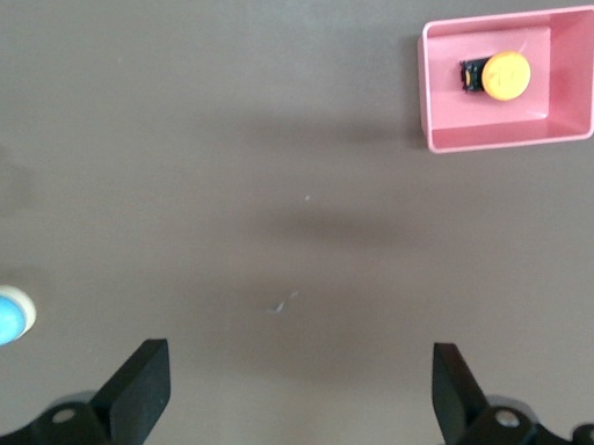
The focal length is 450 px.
To center the pink bin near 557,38 on the tool axis, the gripper moves 0.22 m right and 0.17 m up.
For the TCP to aim directly at the yellow button near 506,75, the required in-plane correction is 0.15 m right and 0.13 m up.
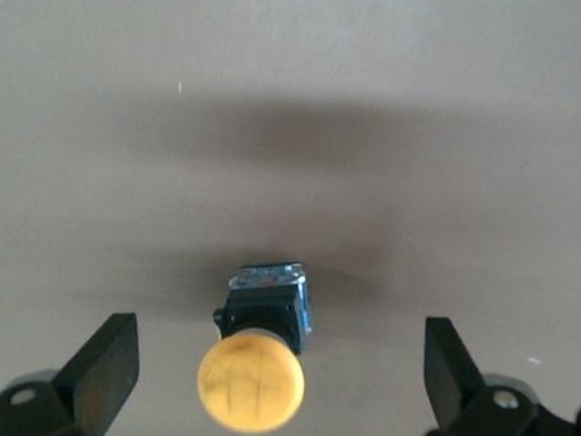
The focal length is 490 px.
To center the yellow button on the tool axis, the gripper moves 0.01 m left and 0.02 m down.
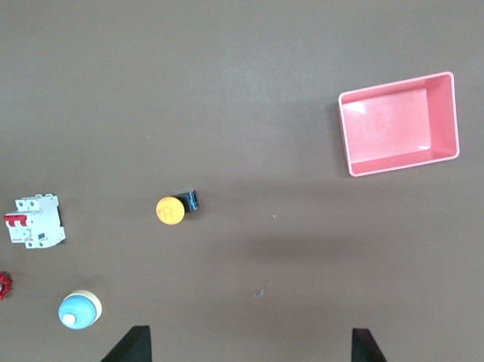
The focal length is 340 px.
To center the yellow button on the tool axis, the gripper moves 0.13 m left and 0.03 m up.
